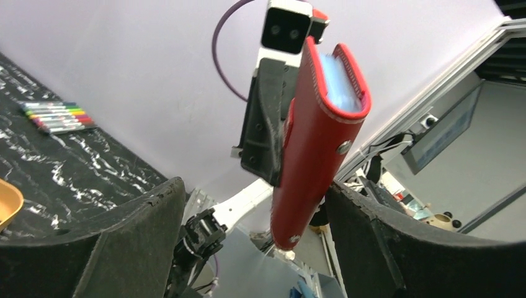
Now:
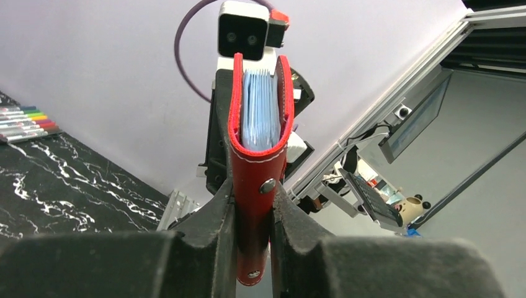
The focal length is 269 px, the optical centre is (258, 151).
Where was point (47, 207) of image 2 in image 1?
[79, 193]
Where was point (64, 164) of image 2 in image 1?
[97, 156]
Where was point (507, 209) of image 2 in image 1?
out of view
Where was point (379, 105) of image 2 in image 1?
[405, 114]
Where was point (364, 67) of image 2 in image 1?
[390, 75]
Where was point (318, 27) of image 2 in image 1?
[344, 33]
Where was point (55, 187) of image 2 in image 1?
[87, 176]
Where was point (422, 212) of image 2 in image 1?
[451, 230]
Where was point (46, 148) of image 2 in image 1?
[82, 141]
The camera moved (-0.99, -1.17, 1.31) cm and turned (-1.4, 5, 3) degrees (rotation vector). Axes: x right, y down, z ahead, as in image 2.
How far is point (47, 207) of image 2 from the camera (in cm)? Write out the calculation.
Same point in image 1: (79, 193)
Lens distortion: small
Corrected for the turn = (79, 193) rotated by (1.4, -5, -3) degrees = (46, 199)
Shift in y = 199 - 207 = -8 px, too small to triangulate
Depth ~ 51.9 cm
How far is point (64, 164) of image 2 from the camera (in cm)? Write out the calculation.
Same point in image 1: (97, 156)
Lens distortion: small
Corrected for the turn = (97, 156) rotated by (1.4, -5, -3) degrees = (64, 159)
Shift in y = 159 - 164 = -5 px, too small to triangulate
Depth ~ 62.8 cm
